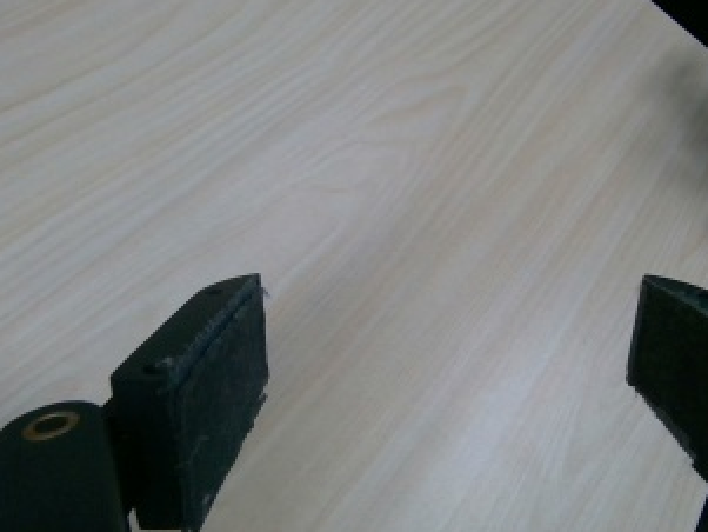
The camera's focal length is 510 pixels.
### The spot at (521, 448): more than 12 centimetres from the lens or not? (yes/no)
yes

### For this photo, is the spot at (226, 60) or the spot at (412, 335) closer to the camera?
spot at (412, 335)

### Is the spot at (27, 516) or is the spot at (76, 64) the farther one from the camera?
spot at (76, 64)

